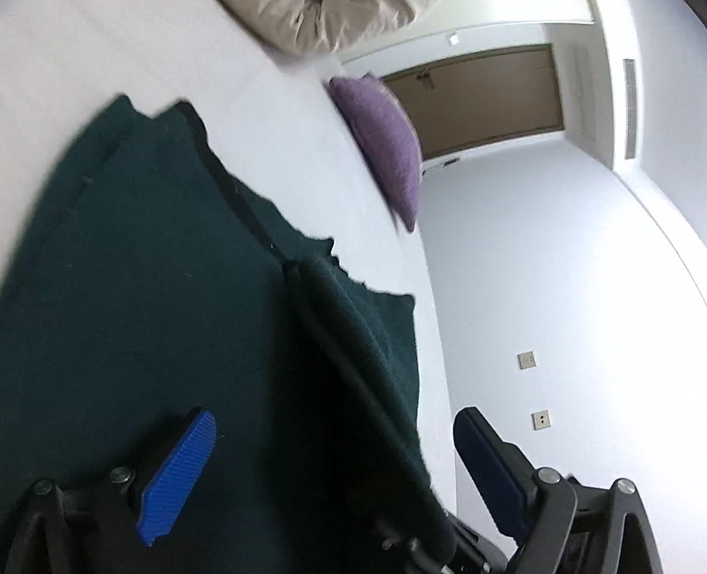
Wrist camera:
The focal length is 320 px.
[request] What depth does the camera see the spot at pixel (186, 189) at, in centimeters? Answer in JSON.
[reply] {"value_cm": 15.5}
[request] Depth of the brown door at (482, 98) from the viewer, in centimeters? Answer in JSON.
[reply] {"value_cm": 217.8}
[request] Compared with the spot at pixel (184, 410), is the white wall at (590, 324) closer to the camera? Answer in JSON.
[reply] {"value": false}
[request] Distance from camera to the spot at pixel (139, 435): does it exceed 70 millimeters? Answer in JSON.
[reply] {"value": true}
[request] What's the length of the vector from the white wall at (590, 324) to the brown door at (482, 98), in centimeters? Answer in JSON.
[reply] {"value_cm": 200.2}
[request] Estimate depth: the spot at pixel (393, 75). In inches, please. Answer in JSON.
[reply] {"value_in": 84.2}
